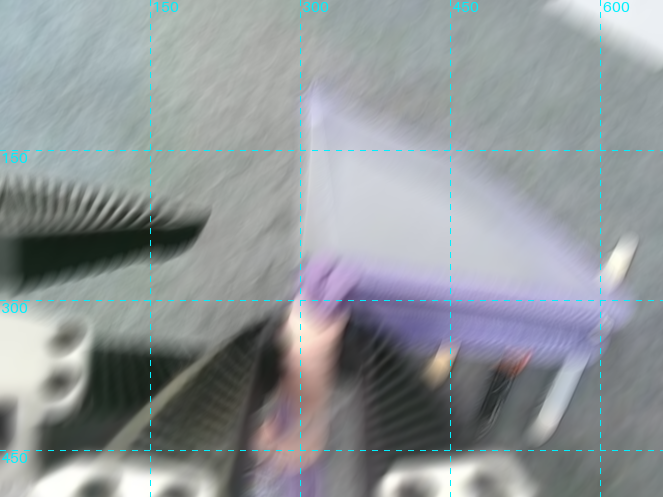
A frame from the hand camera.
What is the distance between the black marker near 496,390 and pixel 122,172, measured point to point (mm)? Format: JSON {"answer_mm": 293}
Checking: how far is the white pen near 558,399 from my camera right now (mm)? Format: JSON {"answer_mm": 276}
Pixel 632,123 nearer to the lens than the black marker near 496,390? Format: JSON {"answer": false}
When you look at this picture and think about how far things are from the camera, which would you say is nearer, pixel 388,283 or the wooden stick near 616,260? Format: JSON {"answer": "pixel 388,283"}
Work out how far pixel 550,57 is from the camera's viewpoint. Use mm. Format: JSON {"answer_mm": 388}
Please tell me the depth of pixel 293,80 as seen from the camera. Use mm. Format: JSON {"answer_mm": 376}
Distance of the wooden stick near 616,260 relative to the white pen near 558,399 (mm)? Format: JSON {"answer_mm": 102}
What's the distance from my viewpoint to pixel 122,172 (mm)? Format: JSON {"answer_mm": 340}
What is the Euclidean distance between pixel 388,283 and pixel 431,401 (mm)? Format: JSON {"answer_mm": 48}
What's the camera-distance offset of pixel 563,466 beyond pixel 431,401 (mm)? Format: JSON {"answer_mm": 170}
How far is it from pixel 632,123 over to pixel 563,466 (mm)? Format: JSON {"answer_mm": 260}
